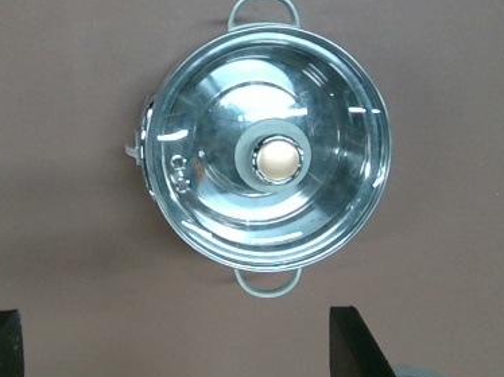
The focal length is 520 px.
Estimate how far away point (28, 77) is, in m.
0.624
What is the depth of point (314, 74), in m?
0.566
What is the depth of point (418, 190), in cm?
66.1
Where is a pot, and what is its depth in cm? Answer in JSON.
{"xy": [259, 148], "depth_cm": 46.9}
